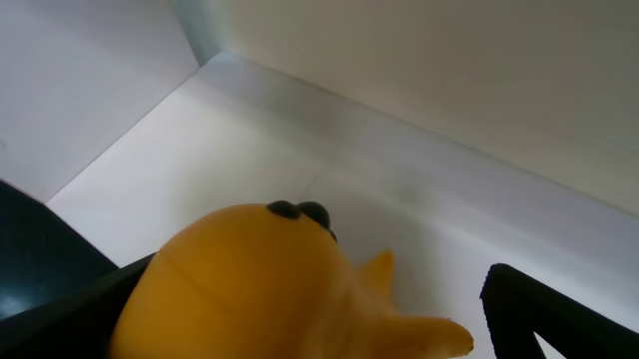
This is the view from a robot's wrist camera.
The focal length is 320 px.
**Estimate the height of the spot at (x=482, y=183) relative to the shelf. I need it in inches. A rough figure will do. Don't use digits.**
Zero inches

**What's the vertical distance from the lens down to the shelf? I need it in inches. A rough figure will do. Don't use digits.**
Eight inches

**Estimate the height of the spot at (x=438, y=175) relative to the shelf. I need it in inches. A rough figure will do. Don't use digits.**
Zero inches

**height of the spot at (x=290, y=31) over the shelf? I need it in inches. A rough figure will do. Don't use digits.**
Two inches

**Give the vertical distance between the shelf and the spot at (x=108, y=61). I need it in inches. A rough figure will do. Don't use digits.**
Two inches

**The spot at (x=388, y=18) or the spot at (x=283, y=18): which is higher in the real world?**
The spot at (x=388, y=18)

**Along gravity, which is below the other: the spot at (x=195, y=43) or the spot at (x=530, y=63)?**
The spot at (x=195, y=43)

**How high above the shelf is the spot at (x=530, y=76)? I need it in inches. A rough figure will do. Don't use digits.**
Three inches

